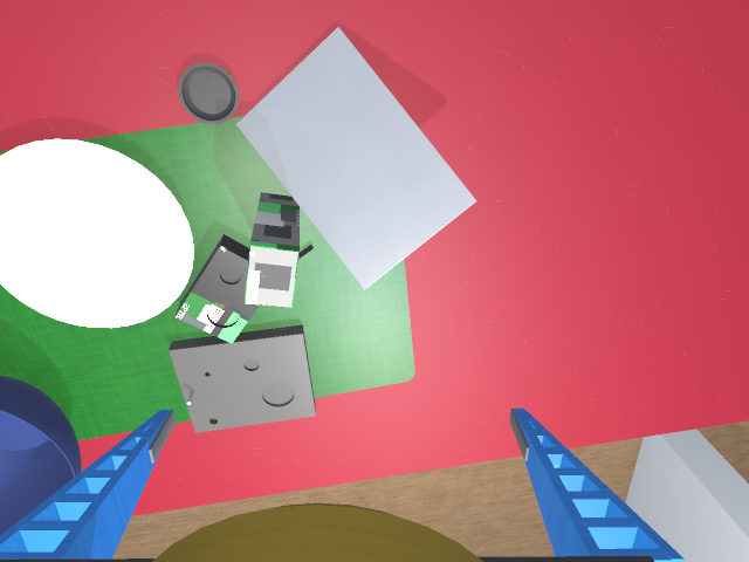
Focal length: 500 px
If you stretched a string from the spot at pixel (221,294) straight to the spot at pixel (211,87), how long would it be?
21 centimeters
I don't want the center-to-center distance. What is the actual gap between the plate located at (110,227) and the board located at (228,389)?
5 centimeters
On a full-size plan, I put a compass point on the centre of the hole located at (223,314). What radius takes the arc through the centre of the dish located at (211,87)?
23 centimeters
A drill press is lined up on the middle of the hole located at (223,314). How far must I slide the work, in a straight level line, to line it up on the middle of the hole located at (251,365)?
8 centimeters
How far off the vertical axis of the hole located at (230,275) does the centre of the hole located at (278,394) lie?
18 centimeters
